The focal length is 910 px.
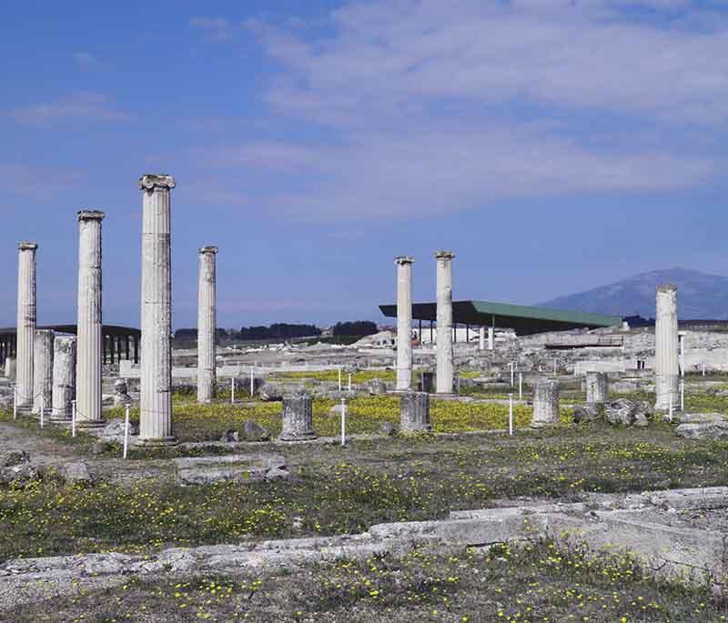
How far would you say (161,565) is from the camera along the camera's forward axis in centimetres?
823

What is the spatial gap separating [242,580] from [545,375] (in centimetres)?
3814

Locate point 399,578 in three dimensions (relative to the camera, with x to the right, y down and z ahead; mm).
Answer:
(318, 2367, 8016)

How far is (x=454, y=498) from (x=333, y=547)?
11.8 feet

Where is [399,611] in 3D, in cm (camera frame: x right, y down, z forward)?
(28, 237, 714)

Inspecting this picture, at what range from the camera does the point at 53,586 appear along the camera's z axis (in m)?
7.69

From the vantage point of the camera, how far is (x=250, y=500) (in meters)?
12.2

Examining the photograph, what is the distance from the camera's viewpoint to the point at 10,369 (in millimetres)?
43469

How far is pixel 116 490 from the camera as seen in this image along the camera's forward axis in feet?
43.1

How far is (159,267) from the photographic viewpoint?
61.8ft

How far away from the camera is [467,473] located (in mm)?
14602

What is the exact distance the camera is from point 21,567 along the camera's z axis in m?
8.23

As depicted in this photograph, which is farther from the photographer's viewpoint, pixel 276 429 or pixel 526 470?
pixel 276 429

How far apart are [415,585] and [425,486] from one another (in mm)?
5413

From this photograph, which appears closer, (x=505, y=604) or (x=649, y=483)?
(x=505, y=604)

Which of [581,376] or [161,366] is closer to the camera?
[161,366]

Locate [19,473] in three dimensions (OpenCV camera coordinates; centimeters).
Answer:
(-535, 251, 1406)

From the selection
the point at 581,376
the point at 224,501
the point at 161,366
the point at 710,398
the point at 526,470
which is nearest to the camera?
the point at 224,501

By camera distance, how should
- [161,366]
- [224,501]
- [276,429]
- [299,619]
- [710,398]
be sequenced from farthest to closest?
[710,398]
[276,429]
[161,366]
[224,501]
[299,619]

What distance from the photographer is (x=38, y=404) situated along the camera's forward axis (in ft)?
91.7

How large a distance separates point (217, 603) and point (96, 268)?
17.0 meters

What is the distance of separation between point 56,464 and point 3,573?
7.93m

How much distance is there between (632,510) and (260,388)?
82.7 ft
